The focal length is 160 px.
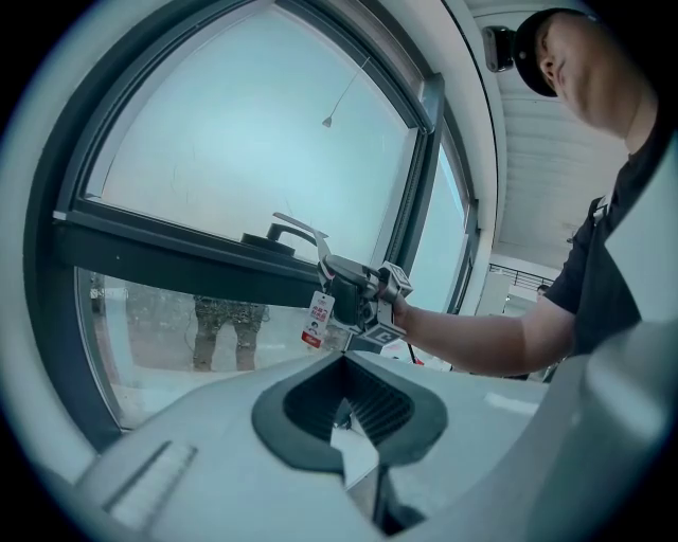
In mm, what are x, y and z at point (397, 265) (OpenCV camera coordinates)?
(210, -24, 578)

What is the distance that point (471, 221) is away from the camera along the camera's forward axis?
5.904 feet

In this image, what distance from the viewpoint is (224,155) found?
231mm

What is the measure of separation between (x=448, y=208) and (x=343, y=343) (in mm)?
1294

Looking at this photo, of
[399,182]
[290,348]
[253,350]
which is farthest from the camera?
[399,182]

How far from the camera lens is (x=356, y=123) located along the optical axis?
0.395 metres

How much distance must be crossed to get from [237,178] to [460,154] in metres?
1.892

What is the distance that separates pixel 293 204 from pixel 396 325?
34.7cm

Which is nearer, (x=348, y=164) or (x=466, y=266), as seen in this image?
(x=348, y=164)

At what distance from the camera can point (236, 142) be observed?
0.238 metres

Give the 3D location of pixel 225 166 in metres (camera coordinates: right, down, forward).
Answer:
(-0.230, -0.208, 0.240)

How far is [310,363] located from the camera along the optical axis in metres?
0.087

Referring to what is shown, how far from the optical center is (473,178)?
1426mm

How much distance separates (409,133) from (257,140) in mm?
666

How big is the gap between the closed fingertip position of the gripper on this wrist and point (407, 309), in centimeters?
21.3

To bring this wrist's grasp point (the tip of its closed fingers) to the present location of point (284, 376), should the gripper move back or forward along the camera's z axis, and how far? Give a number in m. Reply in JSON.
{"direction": "back", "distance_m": 0.039}

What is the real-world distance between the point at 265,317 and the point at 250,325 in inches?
1.80

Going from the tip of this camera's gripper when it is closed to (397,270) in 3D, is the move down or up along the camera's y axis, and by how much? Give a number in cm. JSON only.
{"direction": "up", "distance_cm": 5.6}

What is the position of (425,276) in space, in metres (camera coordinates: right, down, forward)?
(0.568, 0.036, 1.010)

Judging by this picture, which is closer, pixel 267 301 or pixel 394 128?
pixel 267 301

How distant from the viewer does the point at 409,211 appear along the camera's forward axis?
564 mm

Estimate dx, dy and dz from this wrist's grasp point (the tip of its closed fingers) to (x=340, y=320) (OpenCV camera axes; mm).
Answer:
(-10, 33, 165)

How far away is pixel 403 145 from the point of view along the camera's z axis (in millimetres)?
556

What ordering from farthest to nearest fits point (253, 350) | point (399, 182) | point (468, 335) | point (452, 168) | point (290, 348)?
1. point (452, 168)
2. point (399, 182)
3. point (290, 348)
4. point (253, 350)
5. point (468, 335)

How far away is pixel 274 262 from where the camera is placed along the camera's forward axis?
311mm

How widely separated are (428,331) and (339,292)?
180 mm
